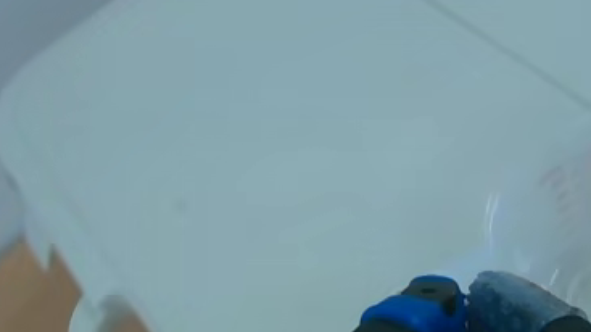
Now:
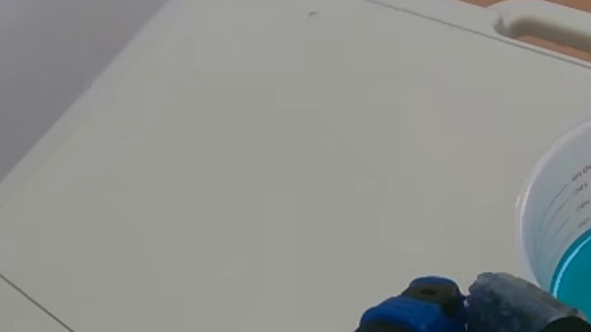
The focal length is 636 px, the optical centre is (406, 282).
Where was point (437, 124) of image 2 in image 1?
out of view
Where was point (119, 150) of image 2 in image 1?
out of view
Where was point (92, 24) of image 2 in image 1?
out of view
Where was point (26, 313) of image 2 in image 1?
out of view
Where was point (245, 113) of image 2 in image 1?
out of view
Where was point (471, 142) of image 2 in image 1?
out of view
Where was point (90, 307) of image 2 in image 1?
out of view
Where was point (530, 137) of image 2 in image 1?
out of view
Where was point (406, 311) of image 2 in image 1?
on the gripper
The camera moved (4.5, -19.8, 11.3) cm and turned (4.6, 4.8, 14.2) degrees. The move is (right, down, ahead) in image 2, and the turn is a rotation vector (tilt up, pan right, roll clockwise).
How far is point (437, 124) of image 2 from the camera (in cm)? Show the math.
Match in image 1: out of view, so can't triangulate
Depth by eye ≈ 33.4 cm
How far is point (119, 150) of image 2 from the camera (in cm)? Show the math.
Match in image 1: out of view, so can't triangulate
Depth by eye ≈ 38.0 cm
